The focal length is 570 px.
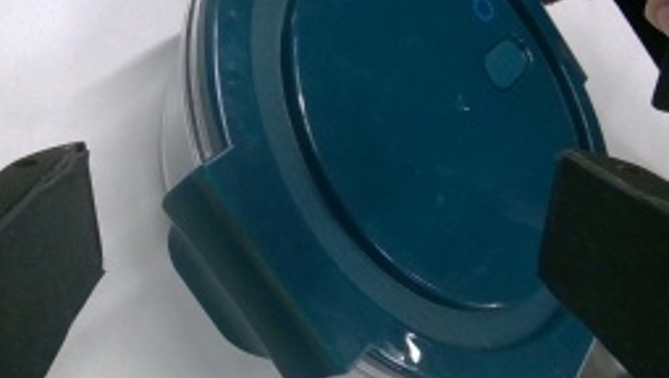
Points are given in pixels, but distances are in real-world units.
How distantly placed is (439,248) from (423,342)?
23mm

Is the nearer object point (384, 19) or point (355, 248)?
point (355, 248)

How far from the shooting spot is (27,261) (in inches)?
3.02

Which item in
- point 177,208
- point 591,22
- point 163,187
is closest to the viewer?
point 177,208

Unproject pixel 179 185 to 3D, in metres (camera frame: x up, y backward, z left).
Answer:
(0.001, -0.110, 0.031)

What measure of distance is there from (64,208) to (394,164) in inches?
2.96

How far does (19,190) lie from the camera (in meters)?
0.079

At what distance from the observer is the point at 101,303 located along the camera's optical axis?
0.498 feet

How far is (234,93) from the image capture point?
115mm

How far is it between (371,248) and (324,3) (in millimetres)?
59

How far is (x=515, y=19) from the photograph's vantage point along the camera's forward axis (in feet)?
0.632

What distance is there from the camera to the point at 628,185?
0.088 meters

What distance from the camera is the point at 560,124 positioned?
187mm

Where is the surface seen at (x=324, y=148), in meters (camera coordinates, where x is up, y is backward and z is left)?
(0.009, -0.123, 0.003)

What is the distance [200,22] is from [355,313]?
0.069m

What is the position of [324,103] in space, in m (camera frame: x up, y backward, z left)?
(0.019, -0.127, 0.003)

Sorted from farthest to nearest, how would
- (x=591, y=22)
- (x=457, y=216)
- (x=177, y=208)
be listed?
(x=591, y=22)
(x=457, y=216)
(x=177, y=208)

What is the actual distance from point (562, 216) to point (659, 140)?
0.344 metres

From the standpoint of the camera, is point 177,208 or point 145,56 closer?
point 177,208

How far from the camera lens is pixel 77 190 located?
0.092 meters

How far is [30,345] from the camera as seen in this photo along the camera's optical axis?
0.077 meters

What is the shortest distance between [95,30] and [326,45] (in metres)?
0.086

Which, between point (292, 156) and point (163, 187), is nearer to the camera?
point (292, 156)
